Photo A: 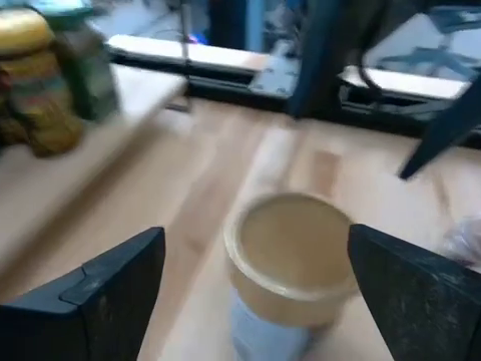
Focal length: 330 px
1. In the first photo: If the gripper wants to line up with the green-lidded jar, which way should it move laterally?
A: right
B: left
B
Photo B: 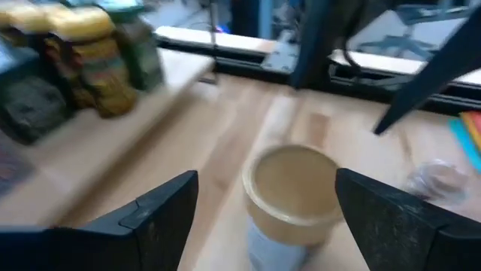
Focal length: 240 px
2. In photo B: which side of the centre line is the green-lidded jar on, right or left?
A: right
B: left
B
